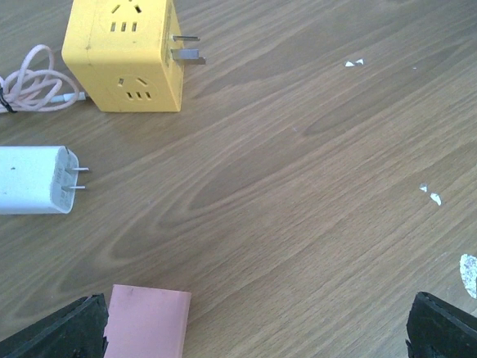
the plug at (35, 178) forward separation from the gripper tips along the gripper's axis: 10.9 centimeters
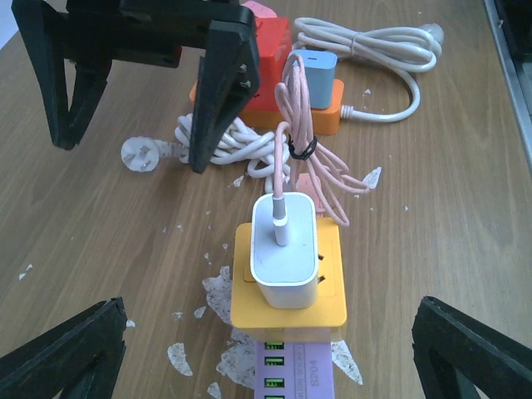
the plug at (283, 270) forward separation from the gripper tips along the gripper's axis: 3.4 centimeters
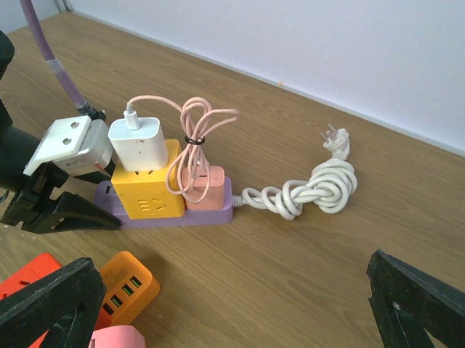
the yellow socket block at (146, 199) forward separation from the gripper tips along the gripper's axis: 16.3 centimeters
